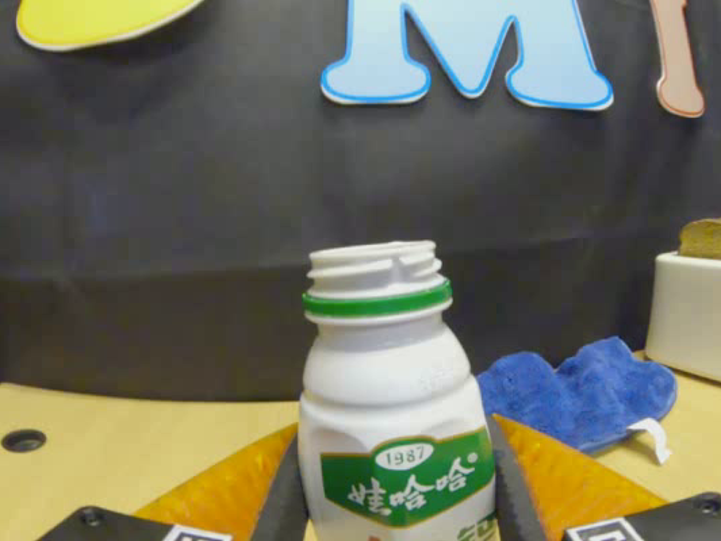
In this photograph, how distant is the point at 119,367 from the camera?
454mm

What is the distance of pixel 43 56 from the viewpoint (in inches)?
14.15

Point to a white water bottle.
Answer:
[395, 444]

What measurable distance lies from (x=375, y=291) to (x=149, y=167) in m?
0.404

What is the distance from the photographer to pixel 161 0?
36.7 cm

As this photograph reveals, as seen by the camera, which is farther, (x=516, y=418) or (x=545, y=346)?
(x=545, y=346)

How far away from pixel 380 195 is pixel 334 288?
353mm

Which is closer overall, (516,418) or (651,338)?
(516,418)

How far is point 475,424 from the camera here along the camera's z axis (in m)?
0.100

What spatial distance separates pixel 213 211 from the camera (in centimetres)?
42.2

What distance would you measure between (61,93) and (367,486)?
53.4cm

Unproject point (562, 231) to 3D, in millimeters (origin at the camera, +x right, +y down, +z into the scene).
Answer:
(239, -49, 473)

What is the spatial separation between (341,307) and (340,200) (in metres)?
0.350

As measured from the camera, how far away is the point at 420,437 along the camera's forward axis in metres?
0.091

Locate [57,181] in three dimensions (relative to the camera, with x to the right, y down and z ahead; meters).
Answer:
(-0.345, -0.104, 0.393)

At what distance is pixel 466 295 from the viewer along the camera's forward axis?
47.6 cm

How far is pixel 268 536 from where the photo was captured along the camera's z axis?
0.246 feet
